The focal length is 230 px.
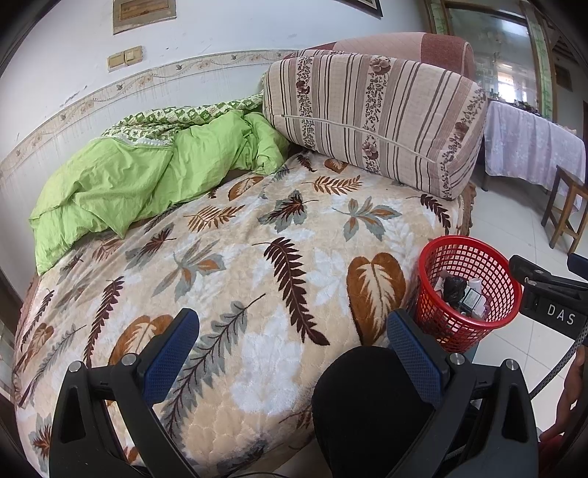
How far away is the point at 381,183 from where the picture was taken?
1.925ft

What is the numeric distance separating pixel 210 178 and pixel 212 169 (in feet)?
0.105

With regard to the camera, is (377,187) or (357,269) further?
(377,187)

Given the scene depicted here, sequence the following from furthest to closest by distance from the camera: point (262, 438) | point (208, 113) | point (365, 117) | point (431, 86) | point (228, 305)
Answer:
point (208, 113)
point (365, 117)
point (431, 86)
point (228, 305)
point (262, 438)

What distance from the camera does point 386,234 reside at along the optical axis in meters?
0.400

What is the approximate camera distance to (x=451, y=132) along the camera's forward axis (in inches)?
14.20

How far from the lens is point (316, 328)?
27.6 cm

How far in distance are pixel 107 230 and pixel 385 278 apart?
0.816 metres

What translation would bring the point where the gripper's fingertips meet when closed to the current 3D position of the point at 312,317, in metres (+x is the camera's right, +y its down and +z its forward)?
(0.026, 0.061, 0.157)

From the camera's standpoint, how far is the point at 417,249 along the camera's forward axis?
0.369 m

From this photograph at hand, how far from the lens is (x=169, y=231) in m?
0.533

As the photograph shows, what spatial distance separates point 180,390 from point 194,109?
95.7 cm

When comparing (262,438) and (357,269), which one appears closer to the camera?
(262,438)

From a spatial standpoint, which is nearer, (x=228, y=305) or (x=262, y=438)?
(x=262, y=438)

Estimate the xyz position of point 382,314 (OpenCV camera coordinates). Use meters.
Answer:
(0.127, 0.099, 0.294)

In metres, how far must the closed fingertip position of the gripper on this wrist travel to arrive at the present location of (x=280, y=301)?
0.186

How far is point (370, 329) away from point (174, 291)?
32.8 centimetres

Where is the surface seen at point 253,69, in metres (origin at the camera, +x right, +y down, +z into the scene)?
(-0.217, -0.956, 0.948)

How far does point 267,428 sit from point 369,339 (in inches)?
6.98

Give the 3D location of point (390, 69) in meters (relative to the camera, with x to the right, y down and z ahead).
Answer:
(0.244, -0.440, 0.399)

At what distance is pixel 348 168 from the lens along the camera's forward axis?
0.718m

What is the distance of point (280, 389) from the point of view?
221mm

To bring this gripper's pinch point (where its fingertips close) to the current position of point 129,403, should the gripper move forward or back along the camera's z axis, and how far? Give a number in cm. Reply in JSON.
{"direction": "back", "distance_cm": 9.0}

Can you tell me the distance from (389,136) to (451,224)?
27.2 centimetres

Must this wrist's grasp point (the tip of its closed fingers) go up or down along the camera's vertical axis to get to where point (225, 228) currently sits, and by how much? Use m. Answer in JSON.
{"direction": "up", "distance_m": 0.073}

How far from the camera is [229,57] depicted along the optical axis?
32.72 inches

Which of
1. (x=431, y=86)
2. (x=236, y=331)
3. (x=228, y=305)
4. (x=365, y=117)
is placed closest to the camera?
(x=236, y=331)
